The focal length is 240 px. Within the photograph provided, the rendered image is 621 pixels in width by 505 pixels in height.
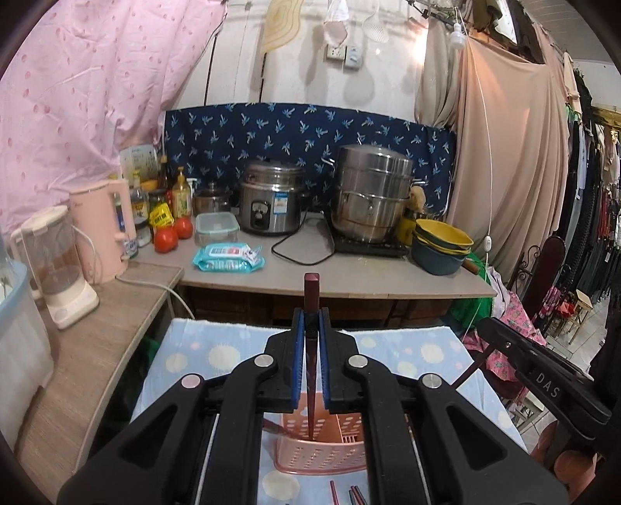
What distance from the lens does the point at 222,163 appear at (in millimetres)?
1018

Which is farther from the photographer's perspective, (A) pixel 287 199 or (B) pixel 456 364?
(A) pixel 287 199

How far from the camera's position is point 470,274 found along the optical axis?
0.81 m

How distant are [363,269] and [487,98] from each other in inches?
42.04

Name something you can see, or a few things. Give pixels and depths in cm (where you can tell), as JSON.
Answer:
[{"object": "pink kettle", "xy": [105, 229]}, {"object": "counter", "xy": [349, 276], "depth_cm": 69.0}, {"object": "rice cooker", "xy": [272, 206], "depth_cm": 80.8}, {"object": "steel steamer pot", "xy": [373, 194], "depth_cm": 73.7}, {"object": "dark red chopstick", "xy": [311, 295], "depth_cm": 11.4}, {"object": "pink perforated utensil basket", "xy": [322, 455], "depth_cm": 18.3}]

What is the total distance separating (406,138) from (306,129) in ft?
1.57

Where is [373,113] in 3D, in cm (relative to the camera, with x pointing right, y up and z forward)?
(28.7, 63.1, 93.2)

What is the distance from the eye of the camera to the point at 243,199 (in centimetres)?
82.4

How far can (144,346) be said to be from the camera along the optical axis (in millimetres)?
405

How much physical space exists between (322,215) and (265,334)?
80.3 centimetres

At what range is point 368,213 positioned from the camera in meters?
0.77

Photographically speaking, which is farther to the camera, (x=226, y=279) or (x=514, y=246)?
(x=514, y=246)

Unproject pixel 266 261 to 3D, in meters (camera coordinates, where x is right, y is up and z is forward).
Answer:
(-0.135, -0.027, 0.711)

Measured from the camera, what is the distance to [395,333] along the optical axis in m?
0.52

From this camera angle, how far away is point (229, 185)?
1076 millimetres

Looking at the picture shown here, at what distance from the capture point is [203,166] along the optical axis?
101.8 cm

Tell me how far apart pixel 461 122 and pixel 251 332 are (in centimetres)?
122.0

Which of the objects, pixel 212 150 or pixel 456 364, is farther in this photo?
pixel 212 150
